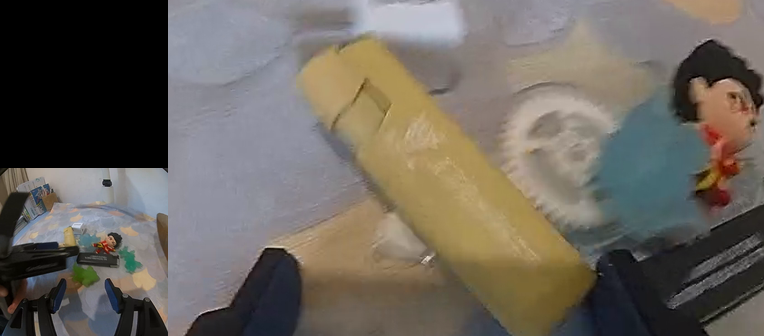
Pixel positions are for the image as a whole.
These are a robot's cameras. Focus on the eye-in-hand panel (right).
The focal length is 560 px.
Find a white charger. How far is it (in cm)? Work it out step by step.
Position in the image: (409, 5)
Edges: (347, 12), (463, 9)
Span in the image = sqrt((463 - 347)^2 + (12 - 9)^2) = 116 px
Real span ≈ 3.1 cm
Depth = focal length * real span / span in the image = 560 * 3.1 / 116 = 15.0 cm
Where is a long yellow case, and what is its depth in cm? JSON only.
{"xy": [439, 197], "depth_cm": 11.7}
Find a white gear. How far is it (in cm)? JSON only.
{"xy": [554, 157], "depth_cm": 14.4}
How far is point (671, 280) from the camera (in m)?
0.129
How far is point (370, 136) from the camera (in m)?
0.121
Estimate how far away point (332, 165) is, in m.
0.143
